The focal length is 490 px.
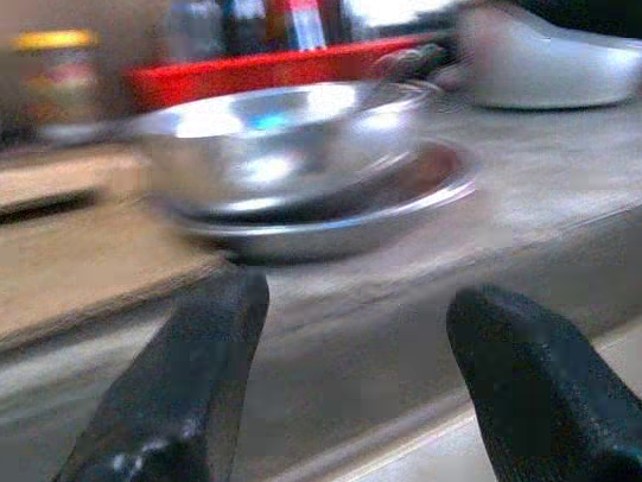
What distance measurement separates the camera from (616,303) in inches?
11.15

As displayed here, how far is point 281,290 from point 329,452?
0.080 meters

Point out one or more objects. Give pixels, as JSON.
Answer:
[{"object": "shallow steel plate", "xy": [347, 216]}]

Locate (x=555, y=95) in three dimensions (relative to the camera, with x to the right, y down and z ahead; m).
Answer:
(0.243, -0.151, 0.494)

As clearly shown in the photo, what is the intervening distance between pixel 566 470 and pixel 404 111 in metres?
0.170

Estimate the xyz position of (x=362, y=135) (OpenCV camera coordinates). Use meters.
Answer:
(0.017, -0.042, 0.195)

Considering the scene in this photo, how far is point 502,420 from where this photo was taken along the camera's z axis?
0.079m

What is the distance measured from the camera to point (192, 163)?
0.198 metres

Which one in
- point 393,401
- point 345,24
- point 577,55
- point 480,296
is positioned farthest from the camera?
point 345,24

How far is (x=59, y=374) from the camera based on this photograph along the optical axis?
0.164 metres

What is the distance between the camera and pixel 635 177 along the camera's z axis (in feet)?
0.974

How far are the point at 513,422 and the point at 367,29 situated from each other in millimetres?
534

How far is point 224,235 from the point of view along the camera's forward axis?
202 mm

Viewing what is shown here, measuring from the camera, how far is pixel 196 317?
0.252 feet

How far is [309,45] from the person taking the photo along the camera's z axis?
522 millimetres

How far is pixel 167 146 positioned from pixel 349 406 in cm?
13.6

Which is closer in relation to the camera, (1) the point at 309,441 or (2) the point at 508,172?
(1) the point at 309,441

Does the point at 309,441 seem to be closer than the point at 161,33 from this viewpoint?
Yes
